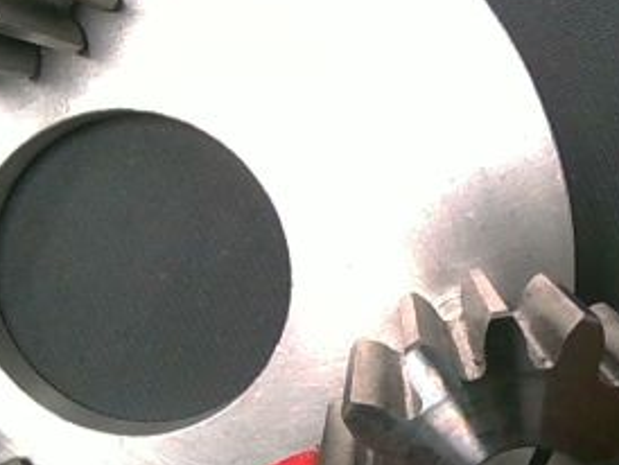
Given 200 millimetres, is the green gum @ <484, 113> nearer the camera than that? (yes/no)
green gum not visible
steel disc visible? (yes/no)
yes
